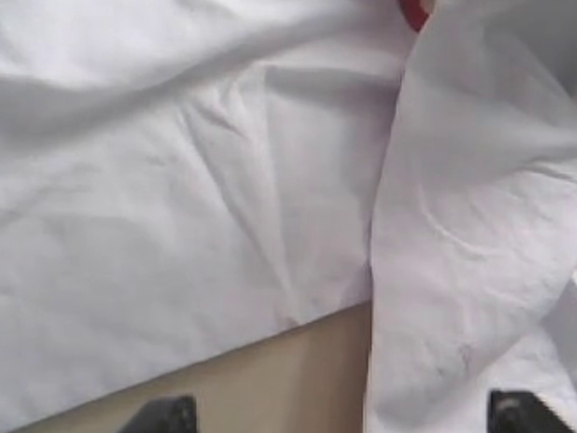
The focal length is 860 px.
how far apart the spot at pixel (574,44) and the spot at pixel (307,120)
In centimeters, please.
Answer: 12.7 centimeters
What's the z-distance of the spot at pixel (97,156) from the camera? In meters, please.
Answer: 0.293 meters
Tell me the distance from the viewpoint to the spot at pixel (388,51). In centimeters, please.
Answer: 37.7 centimeters
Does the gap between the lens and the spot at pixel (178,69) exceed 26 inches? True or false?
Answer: false
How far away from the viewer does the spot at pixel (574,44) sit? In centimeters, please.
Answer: 37.7 centimeters
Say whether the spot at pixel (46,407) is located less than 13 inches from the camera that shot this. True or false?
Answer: true
